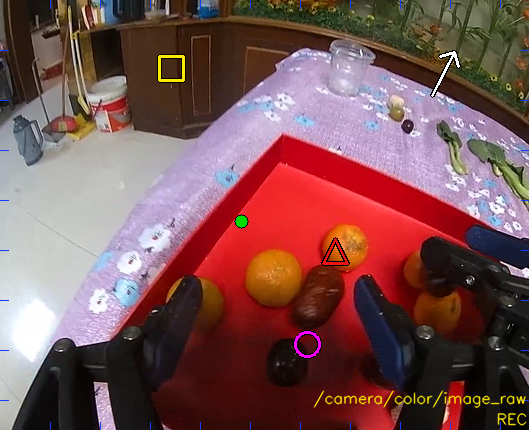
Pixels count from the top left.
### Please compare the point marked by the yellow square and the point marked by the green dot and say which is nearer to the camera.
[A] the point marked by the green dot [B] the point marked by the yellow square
A

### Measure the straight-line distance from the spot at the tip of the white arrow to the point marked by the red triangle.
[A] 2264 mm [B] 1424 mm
B

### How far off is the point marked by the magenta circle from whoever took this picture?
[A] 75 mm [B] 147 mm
B

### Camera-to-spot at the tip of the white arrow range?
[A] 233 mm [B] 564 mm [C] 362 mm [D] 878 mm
D

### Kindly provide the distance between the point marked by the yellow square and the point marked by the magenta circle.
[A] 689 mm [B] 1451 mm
B

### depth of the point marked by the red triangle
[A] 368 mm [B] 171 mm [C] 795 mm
B

